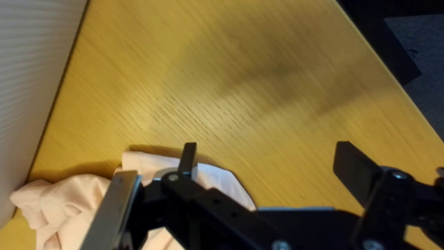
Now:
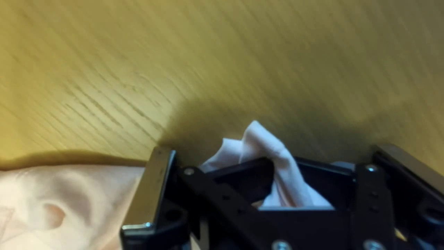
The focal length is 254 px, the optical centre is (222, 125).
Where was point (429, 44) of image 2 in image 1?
[308, 114]
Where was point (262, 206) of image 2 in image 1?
on the gripper
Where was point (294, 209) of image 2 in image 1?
on the gripper
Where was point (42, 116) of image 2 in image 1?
[106, 147]
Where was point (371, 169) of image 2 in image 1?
on the gripper
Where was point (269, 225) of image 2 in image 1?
on the gripper
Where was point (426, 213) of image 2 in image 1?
on the gripper
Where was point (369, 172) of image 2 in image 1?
on the gripper
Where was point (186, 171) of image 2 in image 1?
on the gripper
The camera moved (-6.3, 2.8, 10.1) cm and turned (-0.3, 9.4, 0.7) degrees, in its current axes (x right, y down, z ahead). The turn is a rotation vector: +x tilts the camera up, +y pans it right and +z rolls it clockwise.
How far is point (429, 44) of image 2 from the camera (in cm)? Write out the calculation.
In image 1: (308, 114)
Lens distortion: small
Without the rotation = (308, 114) rotated by (0.3, -9.4, -0.7) degrees = (263, 112)
Disparity in x = 263 - 429 = -166 px
Pixels from centre = 263 - 222 = 41 px
Depth = (focal length * move right - pixels from centre * move ahead) / disparity = (254 * (-6.3) - 41 * 10.1) / (-166) = (-1600.2 - 414.1) / (-166) = -2014.3 / (-166) = 12.1 cm
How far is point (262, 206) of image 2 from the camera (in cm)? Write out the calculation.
In image 1: it moves with the camera, so can't triangulate
Depth by eye: about 9.0 cm
